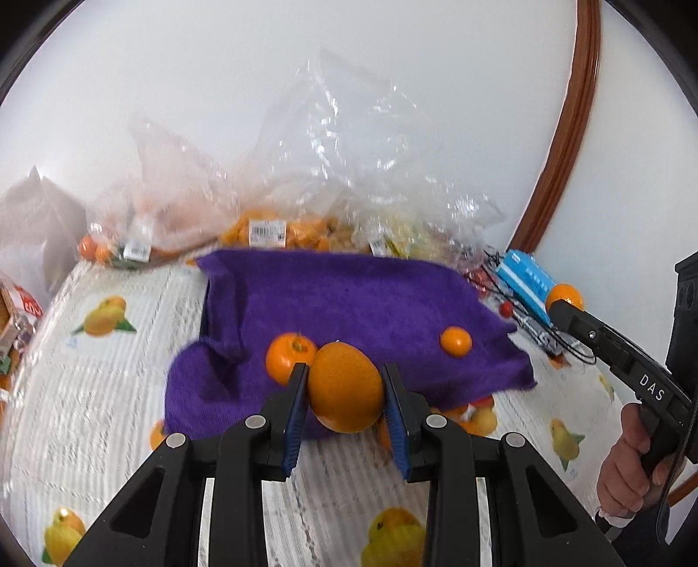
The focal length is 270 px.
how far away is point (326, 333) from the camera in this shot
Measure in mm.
270
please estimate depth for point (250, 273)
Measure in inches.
11.7
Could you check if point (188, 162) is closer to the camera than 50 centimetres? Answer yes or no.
yes
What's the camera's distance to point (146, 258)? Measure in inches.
10.2
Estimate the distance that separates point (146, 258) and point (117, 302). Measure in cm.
6.7
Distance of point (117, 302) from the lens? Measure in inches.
8.8
